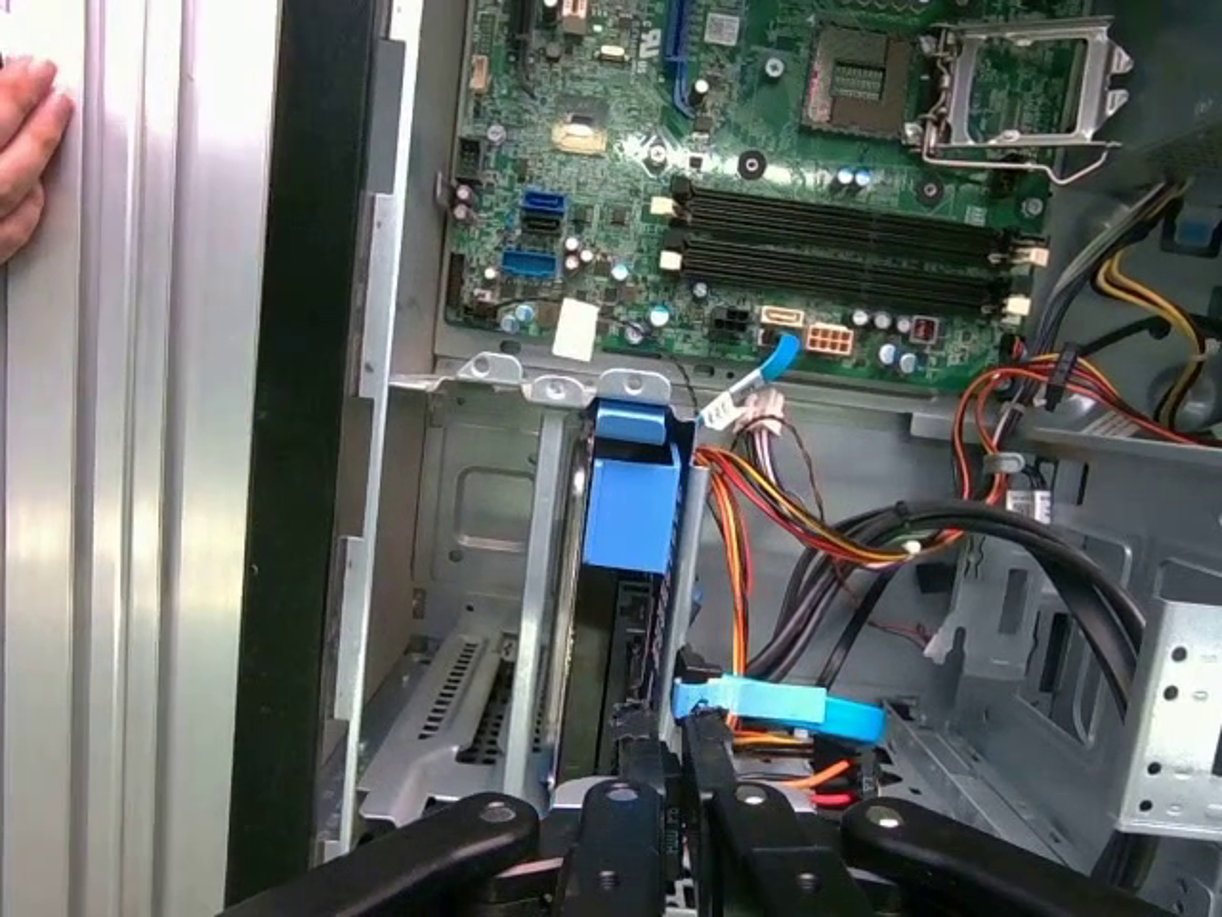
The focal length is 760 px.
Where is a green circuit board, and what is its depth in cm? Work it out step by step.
Position in the image: (575, 104)
Endpoints: (458, 134), (1045, 198)
Size in pixels = sqrt((1045 - 458)^2 + (198 - 134)^2) = 590 px
Real size: about 24.5 cm
Distance from the camera = focal length * real size / size in pixels = 760 * 24.5 / 590 = 31.6 cm
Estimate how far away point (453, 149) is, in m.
0.307
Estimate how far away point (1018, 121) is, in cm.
30.7
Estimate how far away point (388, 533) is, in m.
0.283
